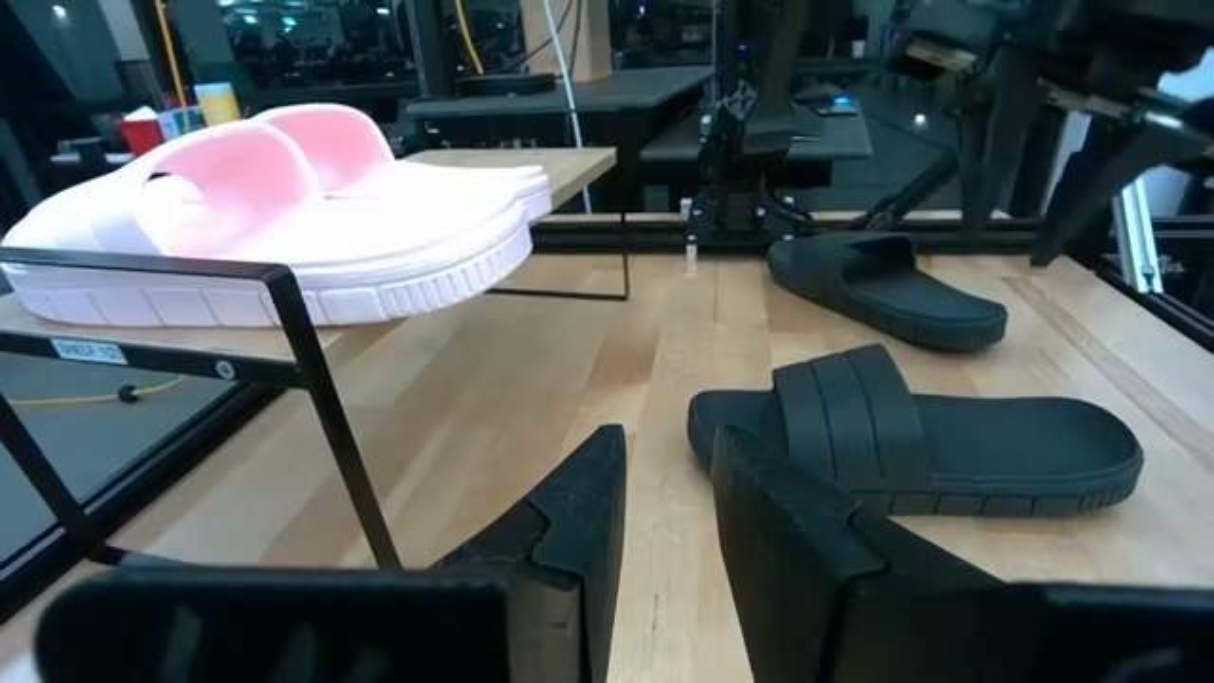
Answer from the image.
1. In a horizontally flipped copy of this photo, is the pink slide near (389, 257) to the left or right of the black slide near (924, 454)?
right
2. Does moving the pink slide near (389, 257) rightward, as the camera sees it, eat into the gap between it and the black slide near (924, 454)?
yes
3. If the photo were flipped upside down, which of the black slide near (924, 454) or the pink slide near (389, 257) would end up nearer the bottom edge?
the pink slide
